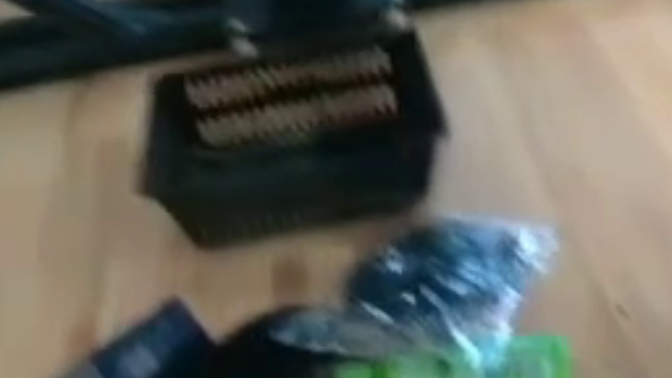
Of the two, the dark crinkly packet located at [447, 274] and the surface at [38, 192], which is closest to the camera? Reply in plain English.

In the depth comparison of the dark crinkly packet located at [447, 274] and the surface at [38, 192], the closer one is the dark crinkly packet located at [447, 274].

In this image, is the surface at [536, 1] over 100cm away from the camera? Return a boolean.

false

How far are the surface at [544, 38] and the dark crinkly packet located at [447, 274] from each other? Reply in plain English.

The surface at [544, 38] and the dark crinkly packet located at [447, 274] sit about 23.3cm from each other.

